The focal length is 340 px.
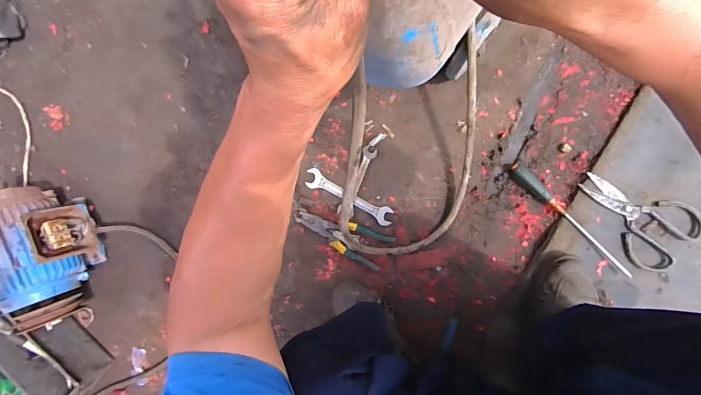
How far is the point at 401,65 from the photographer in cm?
36.9

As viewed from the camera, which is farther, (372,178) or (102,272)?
(102,272)

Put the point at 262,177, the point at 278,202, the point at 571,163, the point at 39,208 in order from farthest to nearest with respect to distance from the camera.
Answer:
the point at 39,208 > the point at 571,163 > the point at 278,202 > the point at 262,177

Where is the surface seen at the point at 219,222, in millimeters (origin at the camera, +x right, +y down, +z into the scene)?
(-97, 19, 255)

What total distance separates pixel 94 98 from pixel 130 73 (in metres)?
0.095

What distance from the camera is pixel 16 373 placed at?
30.73 inches

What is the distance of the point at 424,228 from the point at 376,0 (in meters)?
0.456

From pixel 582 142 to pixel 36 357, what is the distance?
124.2cm

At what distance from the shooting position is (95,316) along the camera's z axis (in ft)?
2.696

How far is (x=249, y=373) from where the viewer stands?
0.265 m

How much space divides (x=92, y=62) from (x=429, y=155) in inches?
29.96

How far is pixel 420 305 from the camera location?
2.264ft

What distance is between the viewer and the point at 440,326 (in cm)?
68.0

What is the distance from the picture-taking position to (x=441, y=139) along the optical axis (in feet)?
2.178

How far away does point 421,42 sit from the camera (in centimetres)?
34.5

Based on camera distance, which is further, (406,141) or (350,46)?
(406,141)

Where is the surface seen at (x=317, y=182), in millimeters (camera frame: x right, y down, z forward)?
(-68, -30, 706)

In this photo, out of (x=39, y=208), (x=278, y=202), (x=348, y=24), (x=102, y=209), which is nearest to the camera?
(x=348, y=24)

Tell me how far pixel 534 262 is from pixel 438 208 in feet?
0.644

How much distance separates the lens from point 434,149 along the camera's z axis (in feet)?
2.188

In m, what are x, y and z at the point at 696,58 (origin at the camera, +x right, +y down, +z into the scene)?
(0.130, -0.052, 0.129)

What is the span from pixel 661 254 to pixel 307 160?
65.9 centimetres

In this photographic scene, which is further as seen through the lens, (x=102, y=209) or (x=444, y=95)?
(x=102, y=209)
